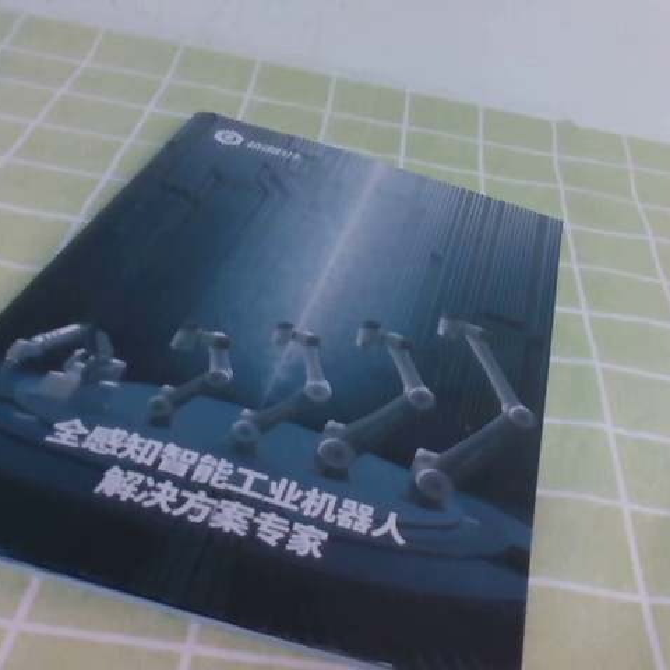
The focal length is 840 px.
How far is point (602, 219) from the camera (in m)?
0.49
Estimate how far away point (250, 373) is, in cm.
32.8
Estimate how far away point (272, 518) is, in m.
0.28
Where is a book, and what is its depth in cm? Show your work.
Location: (257, 405)
Edges: (9, 305), (537, 464)
Apparent size = √((537 - 9)² + (464 - 305)²) = 551 px
True size ≈ 21.3 cm
Depth = focal length × true size / apparent size = 840 × 21.3 / 551 = 32.5 cm
